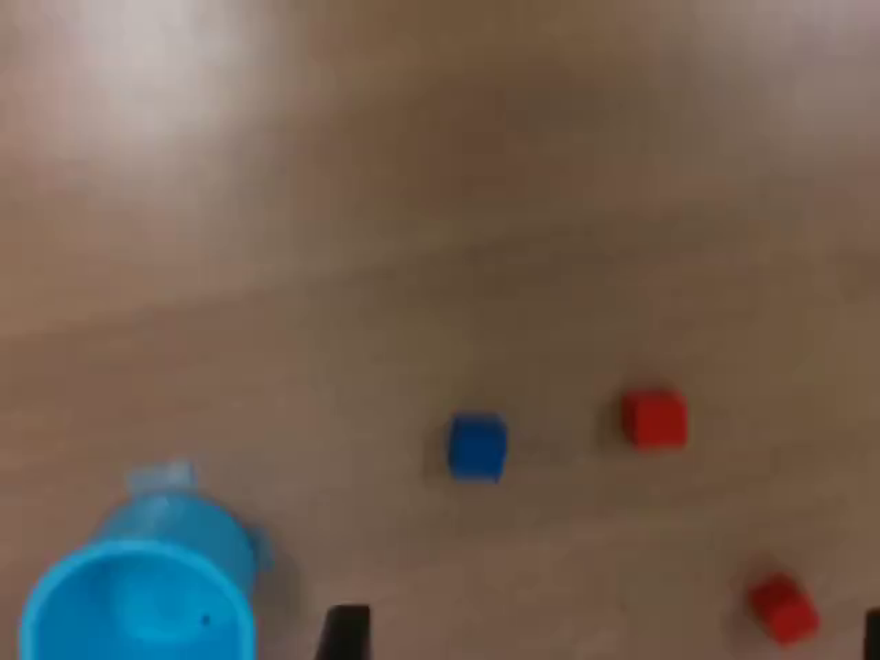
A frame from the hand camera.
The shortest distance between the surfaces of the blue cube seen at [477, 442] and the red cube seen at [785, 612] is 16.8cm.
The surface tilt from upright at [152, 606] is 85°.
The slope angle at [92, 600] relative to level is 76°.
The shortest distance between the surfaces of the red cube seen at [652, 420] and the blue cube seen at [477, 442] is 6.3cm.
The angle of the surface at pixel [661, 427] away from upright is 88°.
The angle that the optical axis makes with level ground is 77°.
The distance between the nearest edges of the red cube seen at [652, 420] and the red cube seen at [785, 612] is 10.8cm.
